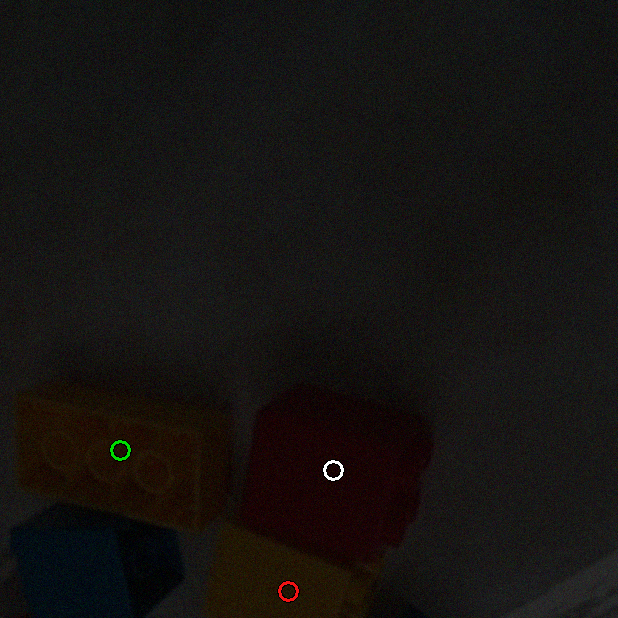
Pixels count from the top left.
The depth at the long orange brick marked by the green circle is 22 cm.
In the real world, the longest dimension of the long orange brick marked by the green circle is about 7 cm.
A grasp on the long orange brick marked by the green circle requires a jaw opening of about 3 cm.
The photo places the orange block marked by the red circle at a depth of 20 cm.
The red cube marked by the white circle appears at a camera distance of 19 cm.
